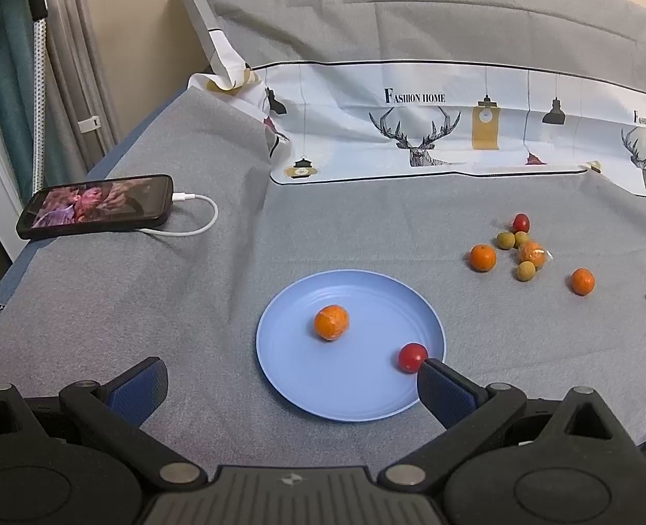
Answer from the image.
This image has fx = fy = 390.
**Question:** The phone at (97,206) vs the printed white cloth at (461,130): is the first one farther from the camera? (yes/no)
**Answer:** no

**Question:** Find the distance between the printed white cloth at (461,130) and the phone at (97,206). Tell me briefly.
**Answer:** 0.686 m or so.

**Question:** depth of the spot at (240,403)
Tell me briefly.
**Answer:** Depth: 0.328 m.

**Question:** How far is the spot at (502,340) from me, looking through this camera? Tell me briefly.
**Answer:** Looks like 0.416 m.

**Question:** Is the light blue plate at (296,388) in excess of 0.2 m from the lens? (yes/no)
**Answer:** yes

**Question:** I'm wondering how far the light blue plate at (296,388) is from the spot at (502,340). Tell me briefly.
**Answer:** About 0.247 m apart.

